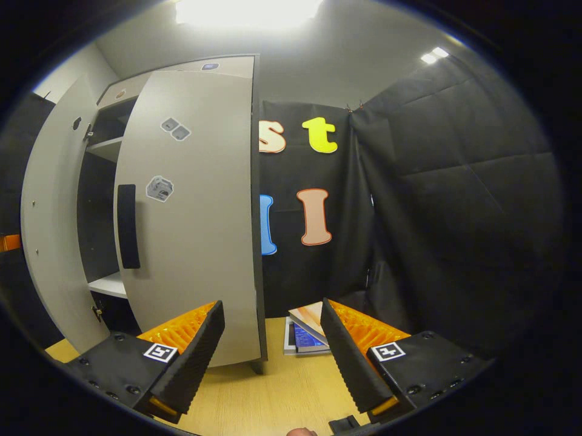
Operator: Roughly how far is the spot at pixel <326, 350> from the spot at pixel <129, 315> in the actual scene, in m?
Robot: 0.700 m
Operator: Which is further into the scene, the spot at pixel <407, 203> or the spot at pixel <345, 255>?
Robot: the spot at pixel <345, 255>
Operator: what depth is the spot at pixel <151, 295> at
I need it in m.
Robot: 0.243 m
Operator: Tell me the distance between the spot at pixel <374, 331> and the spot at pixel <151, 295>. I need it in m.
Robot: 0.339 m
